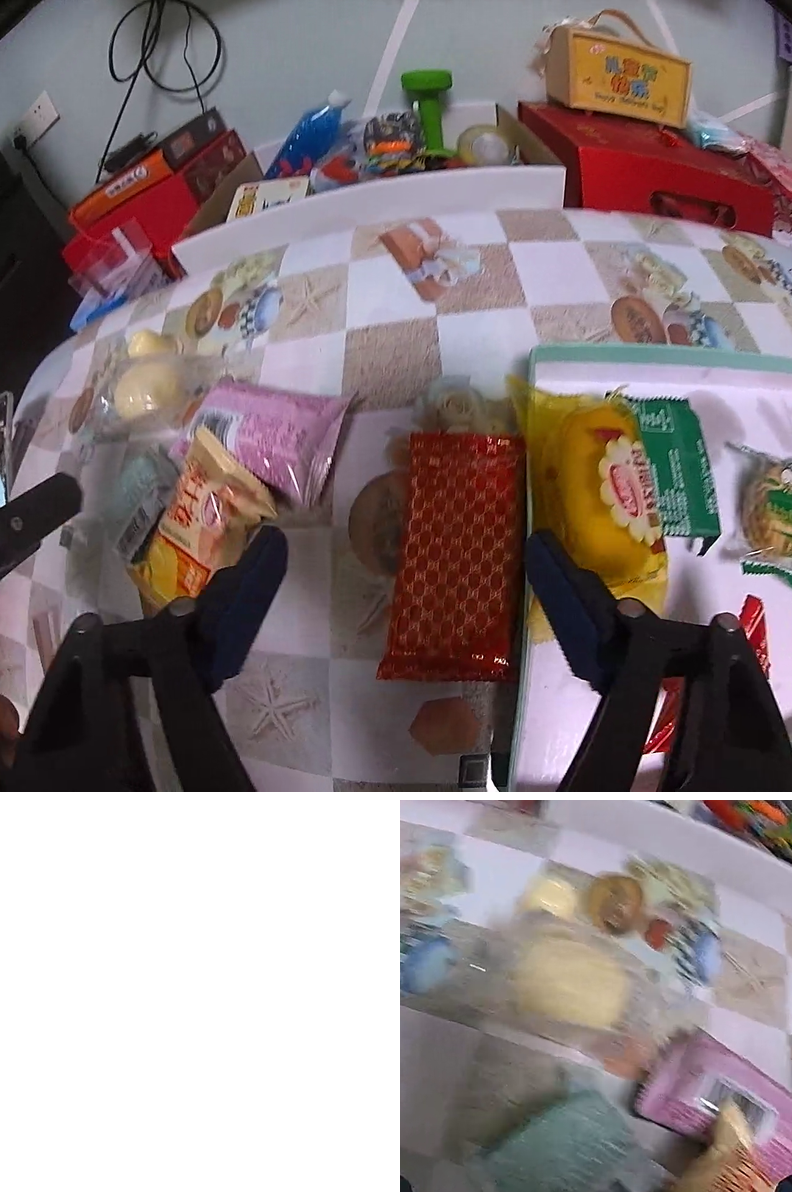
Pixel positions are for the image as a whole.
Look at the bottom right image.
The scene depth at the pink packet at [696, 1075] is 7.8 inches.
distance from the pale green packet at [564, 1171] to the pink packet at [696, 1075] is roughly 3.1 inches
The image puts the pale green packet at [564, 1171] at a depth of 6.1 inches.
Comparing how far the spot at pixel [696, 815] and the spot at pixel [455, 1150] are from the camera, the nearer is the spot at pixel [455, 1150].
